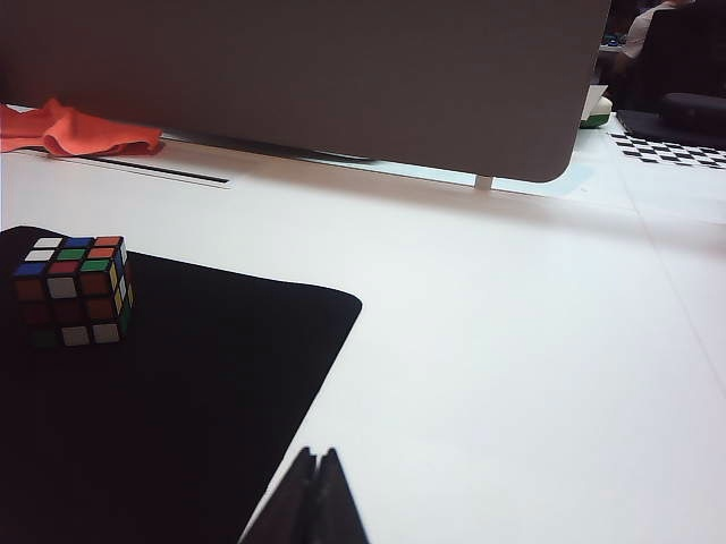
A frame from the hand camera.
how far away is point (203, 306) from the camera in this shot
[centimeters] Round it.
Around 41 cm
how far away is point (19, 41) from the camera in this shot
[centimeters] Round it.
Around 79 cm
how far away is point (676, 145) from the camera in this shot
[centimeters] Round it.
Around 102 cm
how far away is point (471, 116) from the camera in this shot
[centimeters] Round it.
Around 66 cm
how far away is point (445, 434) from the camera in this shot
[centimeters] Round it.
Around 31 cm
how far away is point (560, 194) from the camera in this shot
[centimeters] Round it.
Around 72 cm
